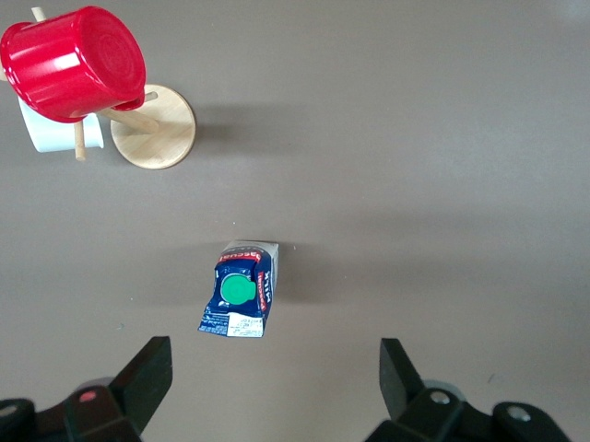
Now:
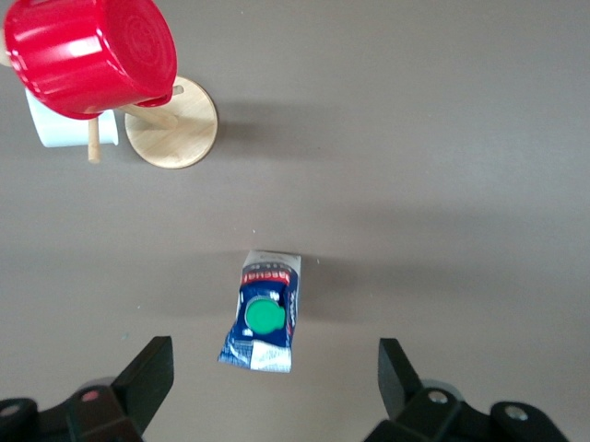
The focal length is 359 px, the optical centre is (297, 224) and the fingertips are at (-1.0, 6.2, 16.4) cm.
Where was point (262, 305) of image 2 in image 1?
[235, 280]
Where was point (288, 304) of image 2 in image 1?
[259, 280]
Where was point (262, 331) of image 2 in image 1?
[235, 302]
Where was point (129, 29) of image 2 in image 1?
[102, 46]
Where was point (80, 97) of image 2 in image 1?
[64, 103]
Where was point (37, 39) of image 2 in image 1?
[27, 57]
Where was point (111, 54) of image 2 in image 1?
[87, 67]
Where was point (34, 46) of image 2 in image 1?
[25, 63]
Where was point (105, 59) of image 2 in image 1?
[83, 71]
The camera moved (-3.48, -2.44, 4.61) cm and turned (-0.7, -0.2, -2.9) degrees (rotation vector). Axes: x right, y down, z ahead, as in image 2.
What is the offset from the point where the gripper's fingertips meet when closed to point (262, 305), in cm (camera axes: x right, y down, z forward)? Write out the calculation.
Same point in image 1: (235, 280)
Lens distortion: small
Without the rotation = (235, 280) rotated by (0.7, 0.2, 2.9) degrees = (234, 272)
Disparity in y = 272 - 305 = -33 px
Pixels from centre = 272 - 224 = 48 px
Depth = (focal length * move down - pixels from centre * move ahead) / disparity = (359 * (-2.44) - 48 * 4.61) / (-33) = (-875.96 - 221.28) / (-33) = -1097.24 / (-33) = 33.2 cm
Right of the camera = (x - centre x) * depth / focal length = (262 - 297) * 33.2 / 359 = -3.2 cm
Down from the camera = (y - centre y) * depth / focal length = (305 - 224) * 33.2 / 359 = 7.5 cm
Offset = (right, down, depth) - fingertips = (-3.2, 7.5, 33.2) - (-1.0, 6.2, 16.4) = (-2.2, 1.3, 16.8) cm
If I closed now, would that point be between the fingertips? no
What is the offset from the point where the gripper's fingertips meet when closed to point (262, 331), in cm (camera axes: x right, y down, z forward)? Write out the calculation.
Same point in image 1: (235, 302)
Lens distortion: small
Without the rotation = (235, 302) rotated by (0.7, 0.2, 2.9) degrees = (233, 294)
Disparity in y = 294 - 331 = -37 px
Pixels from centre = 294 - 224 = 70 px
Depth = (focal length * move down - pixels from centre * move ahead) / disparity = (359 * (-2.44) - 70 * 4.61) / (-37) = (-875.96 - 322.7) / (-37) = -1198.66 / (-37) = 32.4 cm
Right of the camera = (x - centre x) * depth / focal length = (262 - 297) * 32.4 / 359 = -3.2 cm
Down from the camera = (y - centre y) * depth / focal length = (331 - 224) * 32.4 / 359 = 9.7 cm
Offset = (right, down, depth) - fingertips = (-3.2, 9.7, 32.4) - (-1.0, 6.2, 16.4) = (-2.2, 3.5, 16.0) cm
If I closed now, would that point be between the fingertips? no
